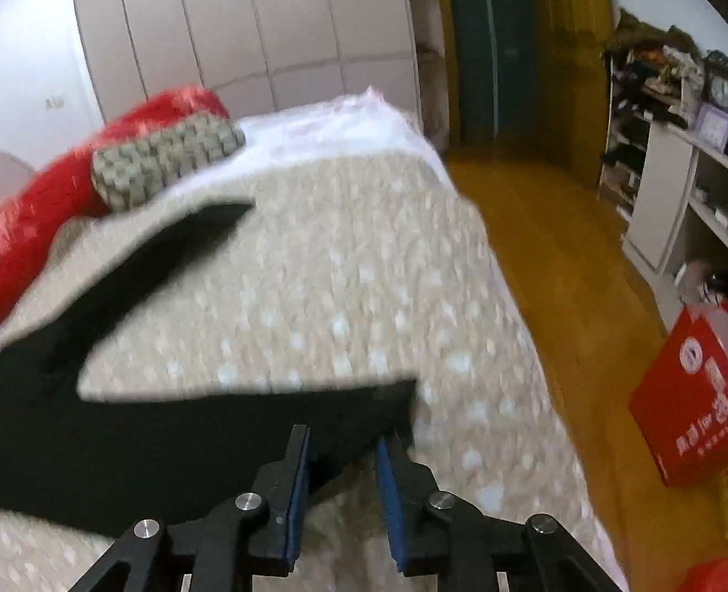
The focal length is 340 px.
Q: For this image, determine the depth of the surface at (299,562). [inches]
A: around 5.3 inches
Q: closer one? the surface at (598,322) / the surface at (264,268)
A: the surface at (264,268)
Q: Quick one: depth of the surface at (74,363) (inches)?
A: around 10.7 inches
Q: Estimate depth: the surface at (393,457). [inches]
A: around 3.8 inches
